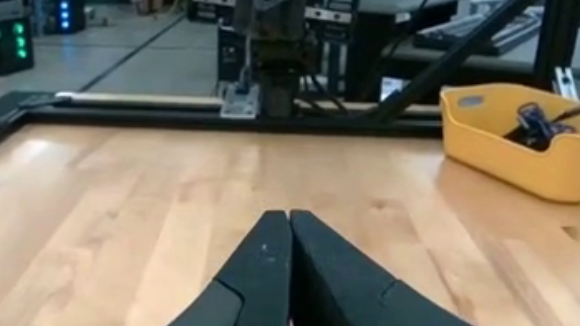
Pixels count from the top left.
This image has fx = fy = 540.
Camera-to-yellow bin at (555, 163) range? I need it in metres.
Approximately 0.571m
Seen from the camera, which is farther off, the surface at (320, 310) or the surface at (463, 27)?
The surface at (463, 27)
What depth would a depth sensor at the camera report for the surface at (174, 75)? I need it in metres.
Approximately 4.588m
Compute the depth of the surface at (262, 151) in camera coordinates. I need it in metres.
Approximately 0.686m
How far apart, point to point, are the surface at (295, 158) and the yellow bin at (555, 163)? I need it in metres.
Approximately 0.281m
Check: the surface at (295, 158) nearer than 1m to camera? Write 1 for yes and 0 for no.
1
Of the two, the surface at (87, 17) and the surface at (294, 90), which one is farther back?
The surface at (87, 17)
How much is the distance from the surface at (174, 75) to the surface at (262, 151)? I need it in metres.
Approximately 4.091m
